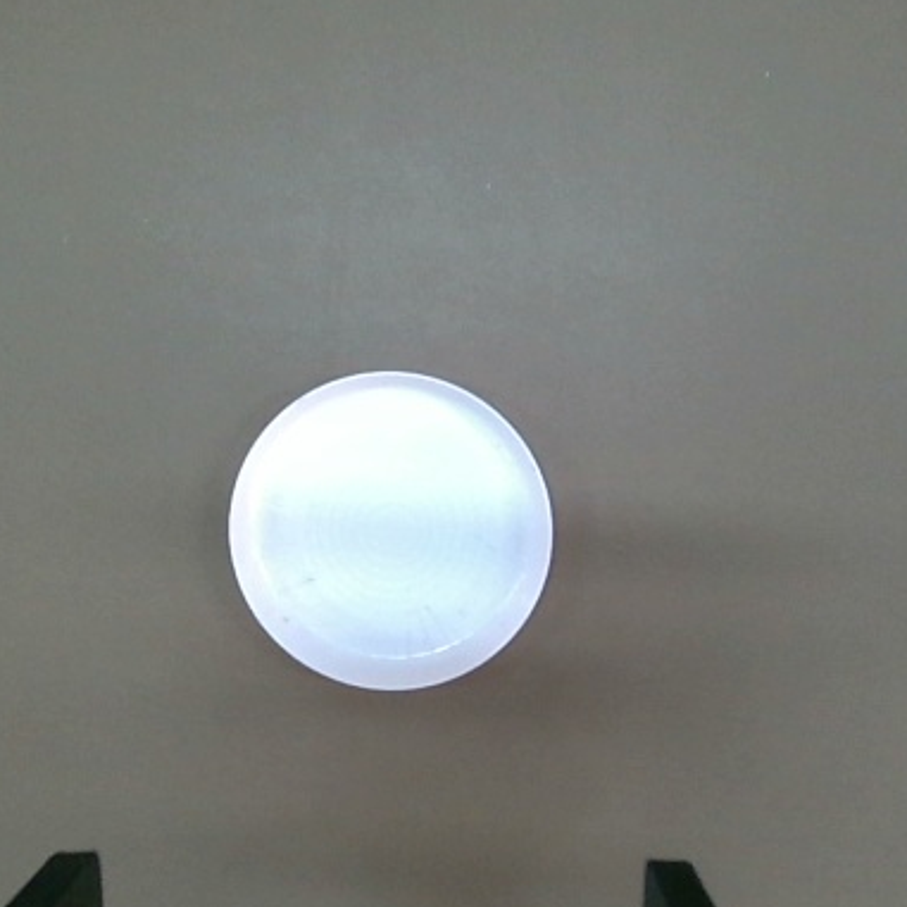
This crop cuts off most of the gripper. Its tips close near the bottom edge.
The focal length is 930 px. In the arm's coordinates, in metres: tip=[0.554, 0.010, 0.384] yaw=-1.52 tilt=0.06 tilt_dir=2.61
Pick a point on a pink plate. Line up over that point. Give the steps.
Pink plate: at (391, 532)
Where the gripper would land: (437, 540)
Gap right in the image ≈ -0.027 m
Gap up in the image ≈ 0.005 m
Image right, in the arm's axes = (cos(yaw), sin(yaw)) = (cos(-1.52), sin(-1.52)) = (0.051, -0.999)
Image up, in the arm's axes = (-sin(yaw), cos(yaw)) = (0.999, 0.051)
Move = gap right × image right + gap up × image up = -0.027 × (0.051, -0.999) + 0.005 × (0.999, 0.051) = (0.004, 0.027) m
Goal = tip + move = (0.554, 0.010) + (0.004, 0.027) = (0.558, 0.037) m
Distance to move = √(0.004² + 0.027²) = 0.027 m
Lined up before the move (within 0.02 m)? 0.027 ≥ 0.02, so no
